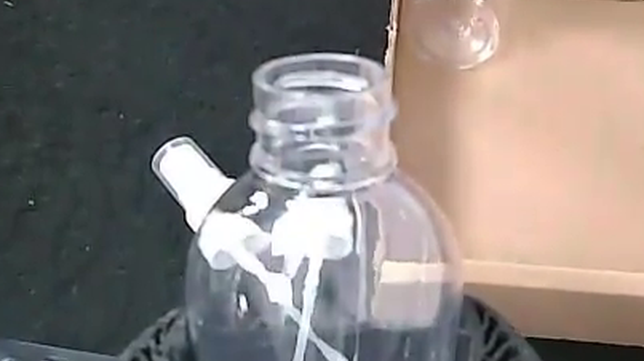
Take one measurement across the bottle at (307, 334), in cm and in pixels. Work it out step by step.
True size ≈ 4.2 cm
Opposite edges: (190, 334), (454, 334)
Size in the image = 454 - 190 = 264 px
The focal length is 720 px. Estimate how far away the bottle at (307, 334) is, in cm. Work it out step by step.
Distance = focal length × true size / size in the image = 720 × 4.2 / 264 = 11.5 cm
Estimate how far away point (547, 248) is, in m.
0.25
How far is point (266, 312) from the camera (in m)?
0.11
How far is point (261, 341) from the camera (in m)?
0.11
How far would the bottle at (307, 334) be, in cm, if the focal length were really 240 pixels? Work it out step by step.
Distance = focal length × true size / size in the image = 240 × 4.2 / 264 = 3.8 cm
